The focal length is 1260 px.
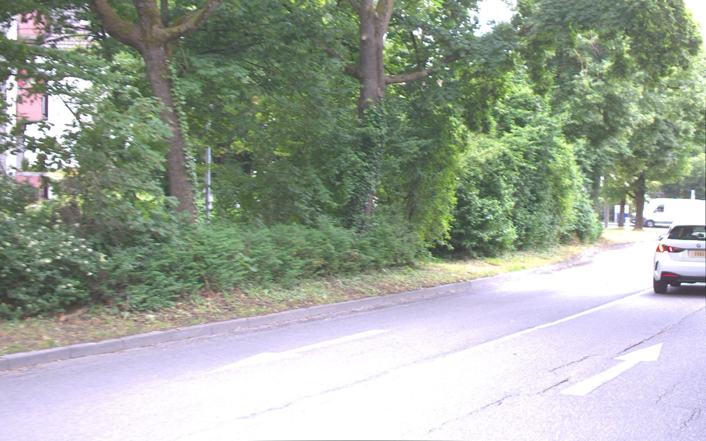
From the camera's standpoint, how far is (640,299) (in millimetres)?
22489

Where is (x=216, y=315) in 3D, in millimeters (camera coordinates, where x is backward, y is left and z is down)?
(-16207, 1734, 1272)

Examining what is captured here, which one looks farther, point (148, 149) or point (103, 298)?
point (148, 149)

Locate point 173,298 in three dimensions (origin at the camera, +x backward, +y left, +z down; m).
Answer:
(-16.19, 2.28, 1.05)

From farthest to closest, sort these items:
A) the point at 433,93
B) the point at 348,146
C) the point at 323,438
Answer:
the point at 433,93
the point at 348,146
the point at 323,438

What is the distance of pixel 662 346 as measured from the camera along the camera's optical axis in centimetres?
1479

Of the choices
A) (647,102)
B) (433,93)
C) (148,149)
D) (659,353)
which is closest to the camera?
(659,353)

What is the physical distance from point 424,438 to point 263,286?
10.4 m

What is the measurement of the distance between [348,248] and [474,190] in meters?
10.7

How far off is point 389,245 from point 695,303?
5.75 m

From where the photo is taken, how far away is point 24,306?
570 inches

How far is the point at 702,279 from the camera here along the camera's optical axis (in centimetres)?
2318

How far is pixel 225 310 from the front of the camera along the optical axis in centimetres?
1671

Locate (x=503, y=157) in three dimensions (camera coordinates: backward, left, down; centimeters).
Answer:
(-3272, -398, -150)

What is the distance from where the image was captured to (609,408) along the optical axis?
1005cm

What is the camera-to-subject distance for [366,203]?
2435 cm

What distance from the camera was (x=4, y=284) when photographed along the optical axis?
14.3m

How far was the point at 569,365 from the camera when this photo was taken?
41.6 feet

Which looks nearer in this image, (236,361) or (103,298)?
(236,361)

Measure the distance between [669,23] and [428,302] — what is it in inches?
270

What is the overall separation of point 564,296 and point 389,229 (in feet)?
11.6

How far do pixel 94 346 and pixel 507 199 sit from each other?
2063 cm

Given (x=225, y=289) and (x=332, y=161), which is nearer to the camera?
(x=225, y=289)
